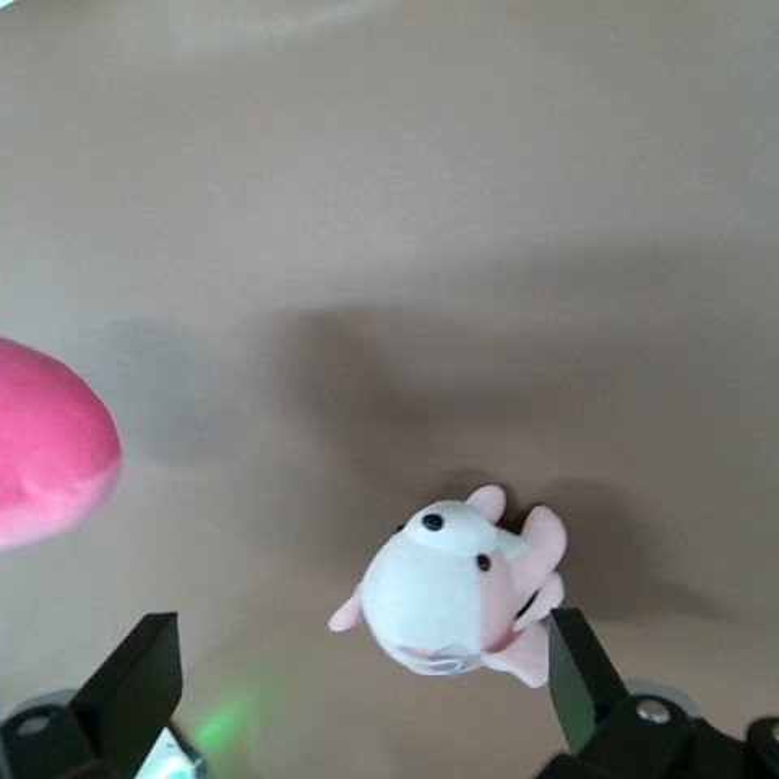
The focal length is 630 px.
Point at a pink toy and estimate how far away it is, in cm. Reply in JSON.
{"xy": [455, 596], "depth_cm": 38.9}
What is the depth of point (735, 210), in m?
0.39
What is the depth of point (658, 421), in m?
0.44
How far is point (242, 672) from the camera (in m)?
0.79
